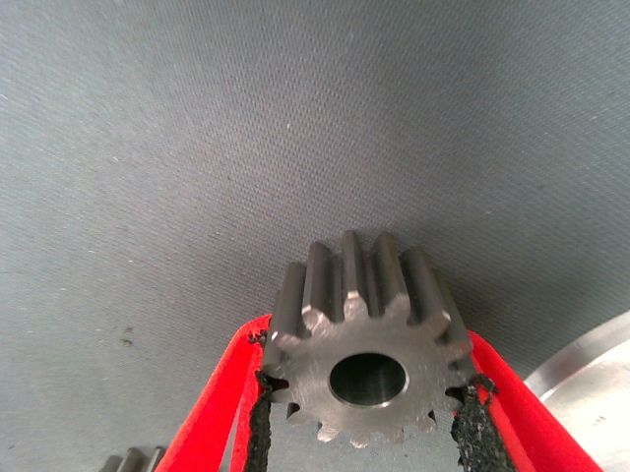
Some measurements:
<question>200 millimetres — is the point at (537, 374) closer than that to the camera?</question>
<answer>yes</answer>
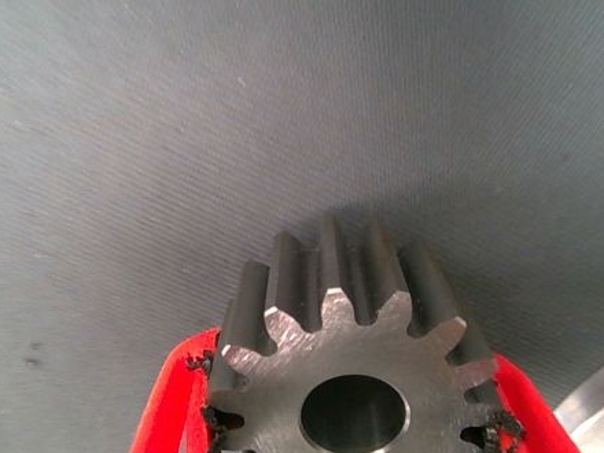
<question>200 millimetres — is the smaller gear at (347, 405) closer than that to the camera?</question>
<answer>yes</answer>
